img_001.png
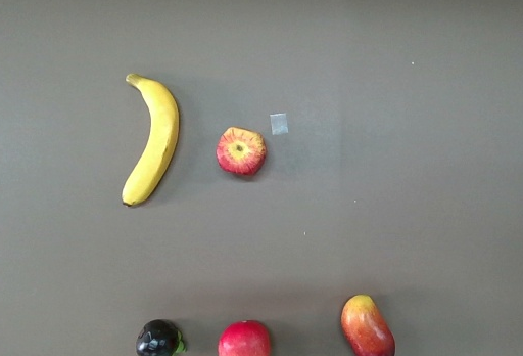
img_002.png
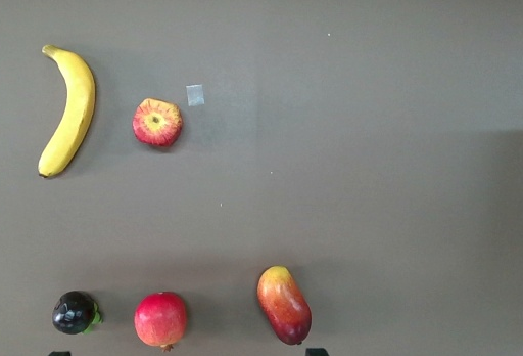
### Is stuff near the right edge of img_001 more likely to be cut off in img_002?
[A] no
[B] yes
A

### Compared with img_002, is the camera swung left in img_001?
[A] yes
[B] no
A

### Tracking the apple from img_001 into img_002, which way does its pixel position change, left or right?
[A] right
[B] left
B

